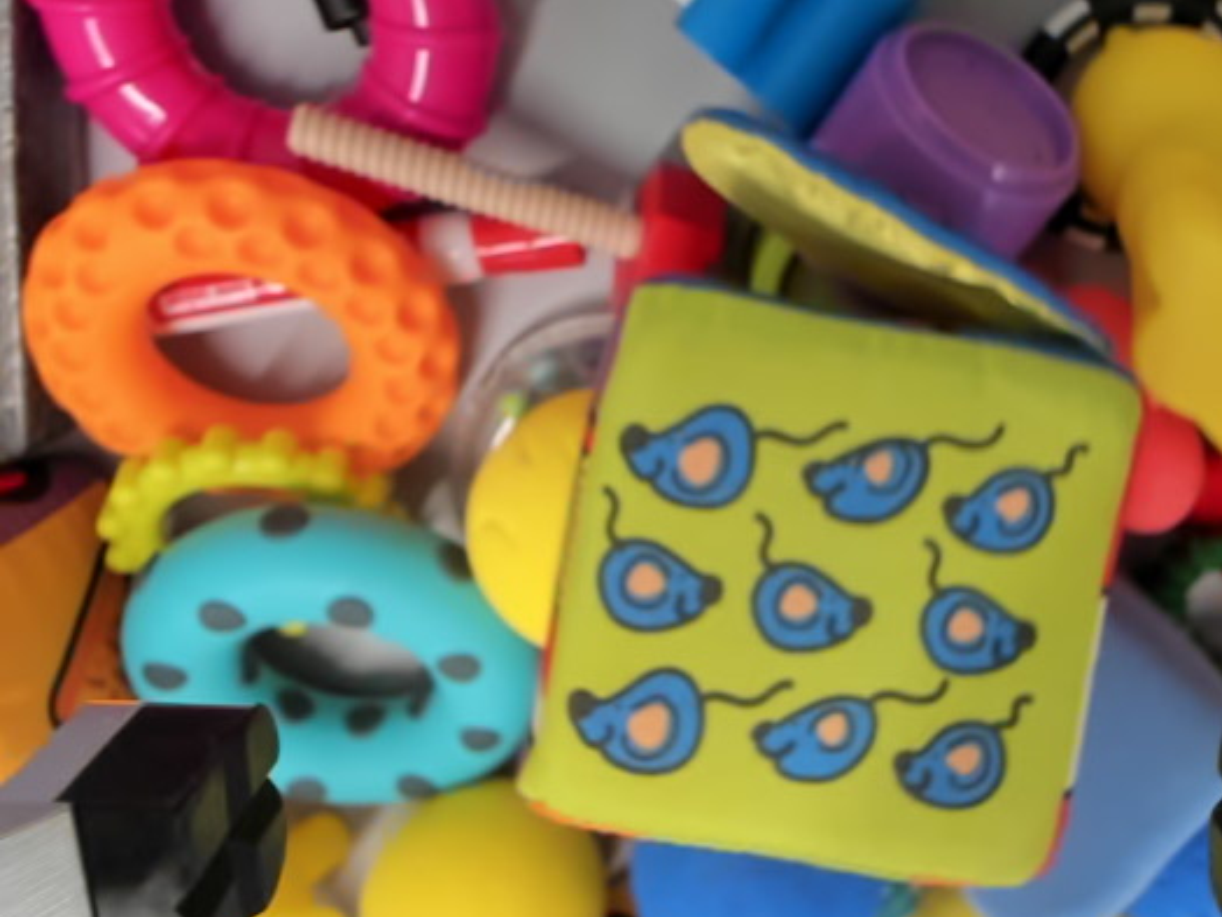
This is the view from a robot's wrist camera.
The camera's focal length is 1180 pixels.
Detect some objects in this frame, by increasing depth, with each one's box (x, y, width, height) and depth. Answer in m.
1. purple cup: [814, 23, 266, 236], 0.233 m
2. orange textured ring: [23, 161, 436, 310], 0.242 m
3. wooden stick: [289, 105, 355, 154], 0.242 m
4. yellow rubber toy: [466, 390, 126, 256], 0.250 m
5. yellow rubber toy: [98, 427, 294, 147], 0.270 m
6. turquoise spotted ring: [121, 504, 418, 301], 0.316 m

